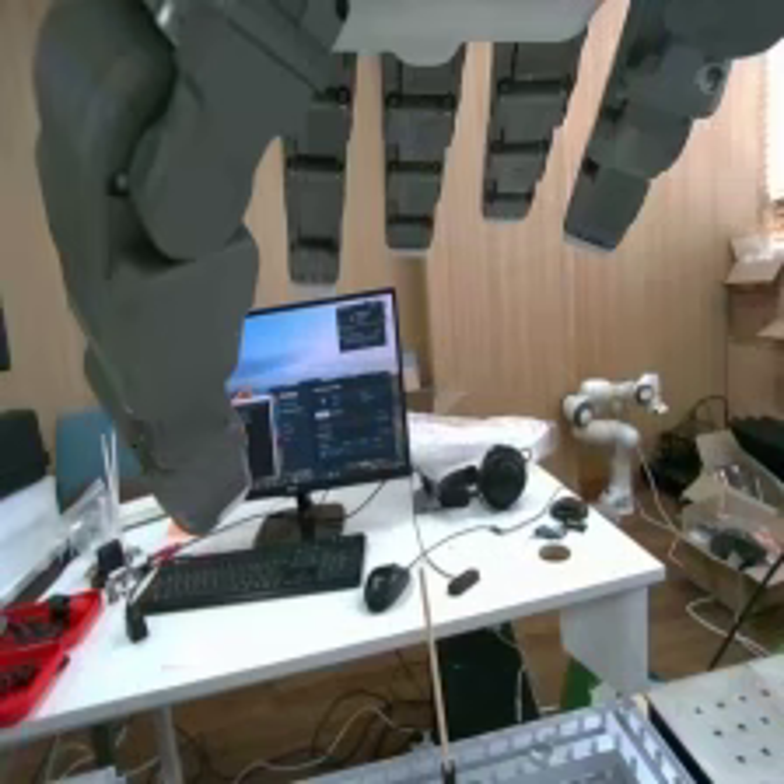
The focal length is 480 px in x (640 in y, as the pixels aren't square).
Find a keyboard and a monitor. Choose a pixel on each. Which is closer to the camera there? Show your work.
Keyboard: at (264, 572), depth ≈ 93.7 cm
Monitor: at (316, 386), depth ≈ 108.2 cm
Comparison: 93.7 < 108.2
Answer: keyboard
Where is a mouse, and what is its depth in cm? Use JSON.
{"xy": [386, 582], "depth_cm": 82.1}
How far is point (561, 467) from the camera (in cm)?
279.1
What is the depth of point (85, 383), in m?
2.673
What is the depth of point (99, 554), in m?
1.017
